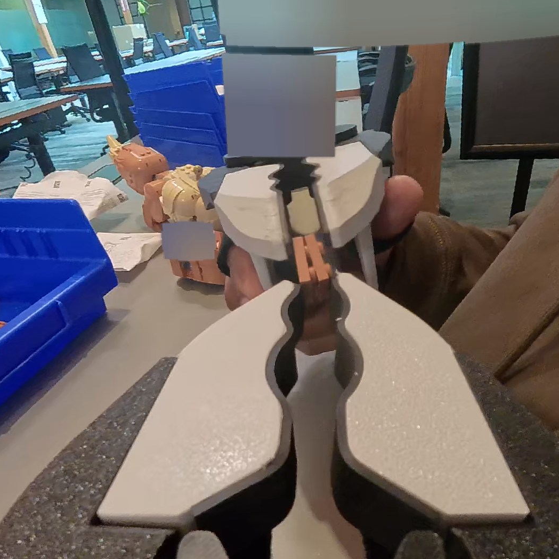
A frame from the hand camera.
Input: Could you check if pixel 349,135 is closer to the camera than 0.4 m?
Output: yep
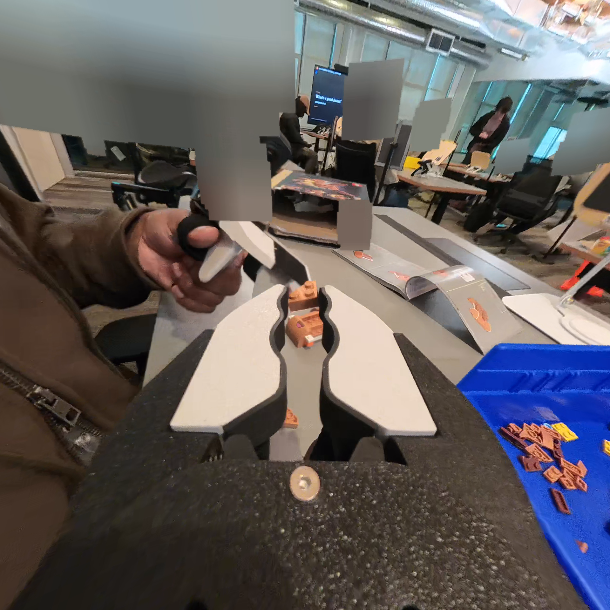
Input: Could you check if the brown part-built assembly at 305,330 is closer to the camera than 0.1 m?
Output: nope
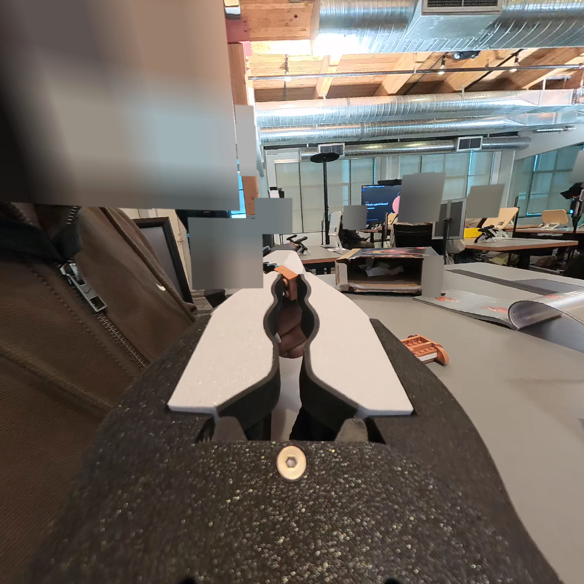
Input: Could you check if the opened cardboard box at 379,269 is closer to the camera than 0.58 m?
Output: nope
